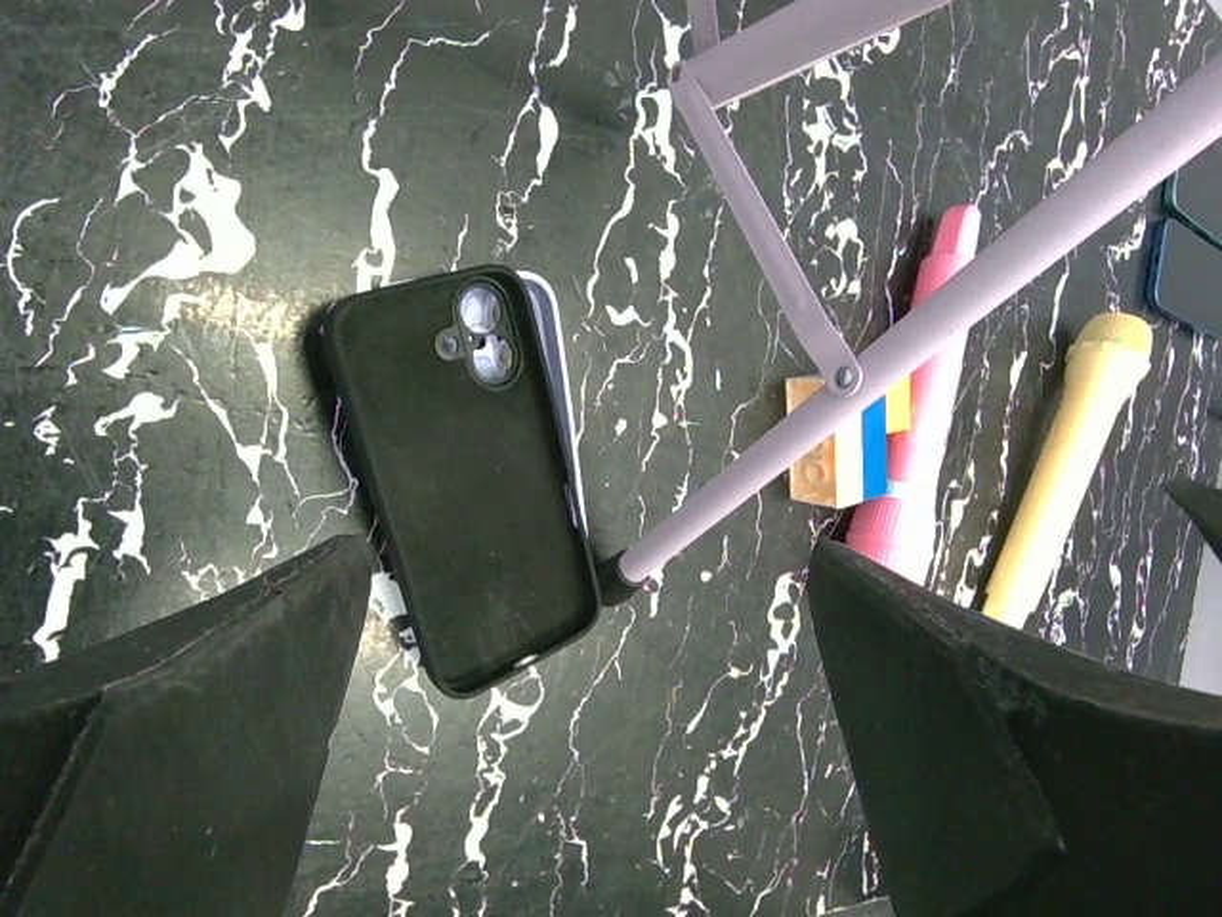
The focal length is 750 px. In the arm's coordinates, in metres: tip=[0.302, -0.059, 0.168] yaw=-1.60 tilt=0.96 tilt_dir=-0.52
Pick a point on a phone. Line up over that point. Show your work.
Phone: pixel (461, 444)
Where the gripper would land: (379, 496)
Gap right in the image: about 0.031 m
Gap up in the image: about 0.017 m
Image right, in the arm's axes = (cos(yaw), sin(yaw)) = (cos(-1.60), sin(-1.60)) = (-0.029, -1.000)
Image up, in the arm's axes = (-sin(yaw), cos(yaw)) = (1.000, -0.029)
Move = gap right * image right + gap up * image up = 0.031 * (-0.029, -1.000) + 0.017 * (1.000, -0.029) = (0.016, -0.031) m
Target = tip + move = (0.302, -0.059) + (0.016, -0.031) = (0.318, -0.090) m
Distance to move = sqrt(0.016^2 + (-0.031)^2) = 0.035 m
Already lined up (within 0.02 m)? 0.035 >= 0.02, so no
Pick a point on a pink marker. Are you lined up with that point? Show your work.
Pink marker: pixel (892, 526)
Where the gripper would land: (379, 496)
Gap right in the image: about 0.260 m
Gap up in the image: about -0.029 m
Image right, in the arm's axes = (cos(yaw), sin(yaw)) = (cos(-1.60), sin(-1.60)) = (-0.029, -1.000)
Image up, in the arm's axes = (-sin(yaw), cos(yaw)) = (1.000, -0.029)
Move = gap right * image right + gap up * image up = 0.260 * (-0.029, -1.000) + (-0.029) * (1.000, -0.029) = (-0.037, -0.259) m
Target = tip + move = (0.302, -0.059) + (-0.037, -0.259) = (0.265, -0.318) m
Distance to move = sqrt((-0.037)^2 + (-0.259)^2) = 0.262 m
Lined up (within 0.02 m)? 0.262 >= 0.02, so no
